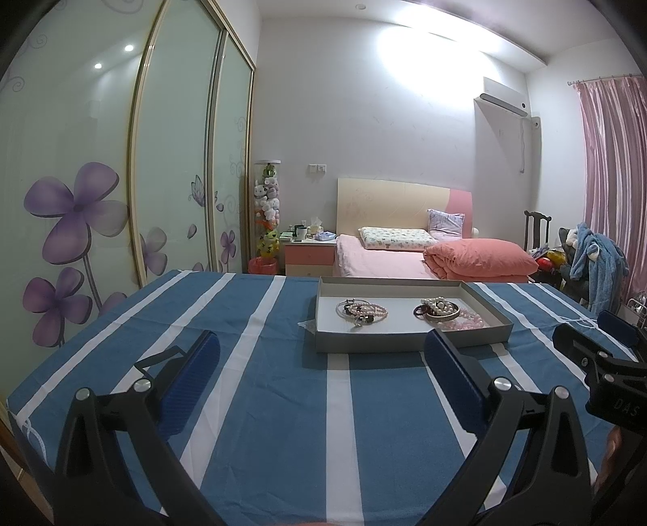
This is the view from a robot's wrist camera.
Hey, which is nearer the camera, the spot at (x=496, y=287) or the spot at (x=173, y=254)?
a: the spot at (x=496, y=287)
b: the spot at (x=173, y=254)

a

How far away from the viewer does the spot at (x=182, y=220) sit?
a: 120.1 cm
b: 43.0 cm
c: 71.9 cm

a

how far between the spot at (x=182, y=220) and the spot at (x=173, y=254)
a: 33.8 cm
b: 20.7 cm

b

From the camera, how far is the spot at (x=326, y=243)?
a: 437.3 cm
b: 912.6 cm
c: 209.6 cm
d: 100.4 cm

c

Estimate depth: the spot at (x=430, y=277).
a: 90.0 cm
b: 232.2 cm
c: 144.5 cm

c

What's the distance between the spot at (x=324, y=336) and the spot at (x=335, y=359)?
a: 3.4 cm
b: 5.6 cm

a

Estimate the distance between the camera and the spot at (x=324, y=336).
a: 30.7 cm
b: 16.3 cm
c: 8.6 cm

a

